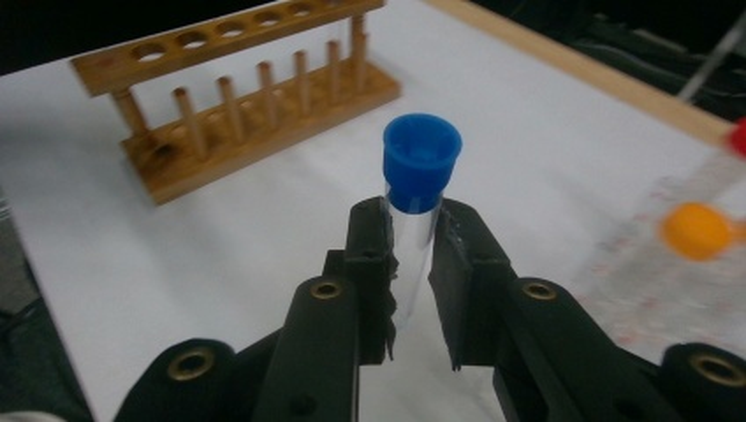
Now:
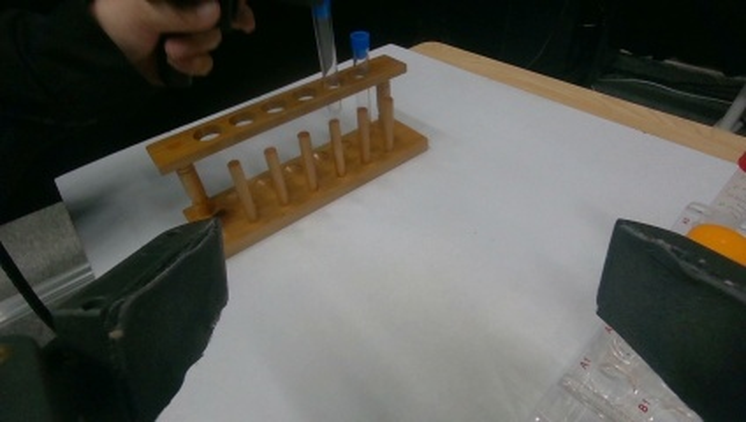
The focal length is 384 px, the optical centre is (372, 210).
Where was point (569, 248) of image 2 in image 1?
[536, 213]
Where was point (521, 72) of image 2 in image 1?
[503, 23]
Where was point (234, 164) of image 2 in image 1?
[181, 92]
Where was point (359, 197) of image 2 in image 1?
[324, 143]
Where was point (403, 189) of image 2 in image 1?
[372, 137]
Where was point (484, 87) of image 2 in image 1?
[465, 34]
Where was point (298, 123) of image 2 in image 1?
[259, 52]
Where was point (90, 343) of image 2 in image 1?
on the gripper
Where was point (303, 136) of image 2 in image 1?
[263, 67]
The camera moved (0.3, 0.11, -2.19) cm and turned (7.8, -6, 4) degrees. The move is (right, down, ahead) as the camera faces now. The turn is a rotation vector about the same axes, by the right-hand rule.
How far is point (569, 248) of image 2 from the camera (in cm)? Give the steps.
In image 1: (536, 213)
Lens distortion: small
With the camera's turn undone = (536, 213) rotated by (-7.8, 6, -4) degrees = (589, 254)
Disparity in x = 589 - 569 = 20 px
Pixels from centre = 589 - 372 = 217 px
Depth = (focal length · move right - pixels from centre · move ahead) / disparity = (384 · 0.3 - 217 · (-2.19)) / 20 = (115.2 - (-475.23)) / 20 = 590.43 / 20 = 29.5 cm
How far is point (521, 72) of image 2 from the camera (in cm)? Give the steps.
In image 1: (503, 23)
Lens distortion: small
With the camera's turn undone = (503, 23) rotated by (-7.8, 6, -4) degrees = (529, 68)
Disparity in x = 529 - 521 = 8 px, too small to triangulate
Estimated depth ≈ 57.3 cm
